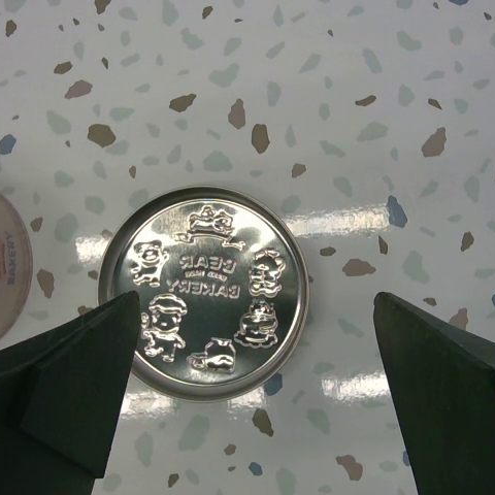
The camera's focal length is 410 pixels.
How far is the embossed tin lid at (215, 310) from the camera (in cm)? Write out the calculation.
Real size ≈ 14.0 cm
Endpoints: (160, 196), (253, 387)
Apparent size = sqrt((253 - 160)^2 + (387 - 196)^2) = 212 px
Depth = focal length * real size / apparent size = 410 * 14.0 / 212 = 27.1 cm
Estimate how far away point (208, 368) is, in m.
0.268
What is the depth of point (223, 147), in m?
0.277
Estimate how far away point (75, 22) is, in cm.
29.0
